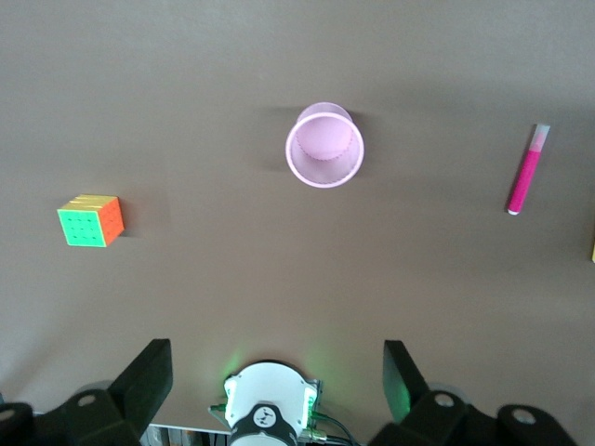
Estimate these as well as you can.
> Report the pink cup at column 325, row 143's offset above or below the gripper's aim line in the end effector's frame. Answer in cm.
14.8 cm up
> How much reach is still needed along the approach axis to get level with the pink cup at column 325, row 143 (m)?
Approximately 0.354 m
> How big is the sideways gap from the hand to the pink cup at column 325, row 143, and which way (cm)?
4.6 cm to the right
